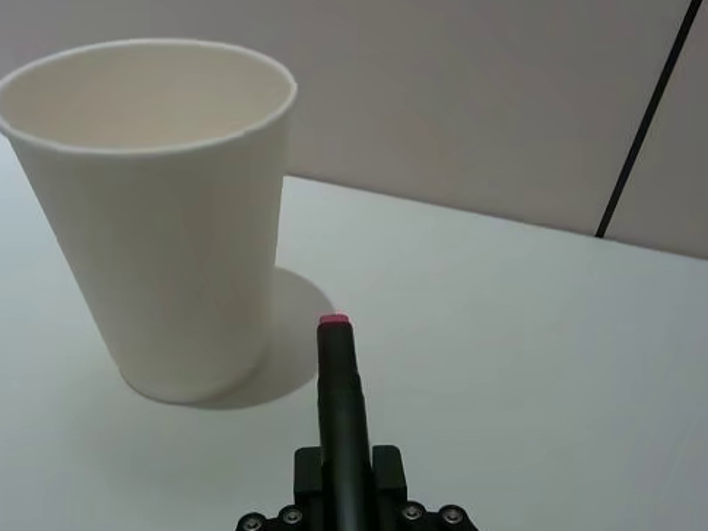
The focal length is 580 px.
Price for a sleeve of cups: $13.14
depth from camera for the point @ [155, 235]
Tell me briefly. Roughly 17.7 centimeters.
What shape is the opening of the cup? The cup's opening is round.
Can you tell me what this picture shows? A plain cup stands on a pale surface by a light wall, with a dark, pen-like stick with a reddish tip held in a black gripper in front.
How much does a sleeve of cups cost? $13.14
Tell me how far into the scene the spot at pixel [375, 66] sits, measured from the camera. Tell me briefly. About 32.3 centimeters from the camera.
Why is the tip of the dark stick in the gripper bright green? It isn't green; it's pinkish red.
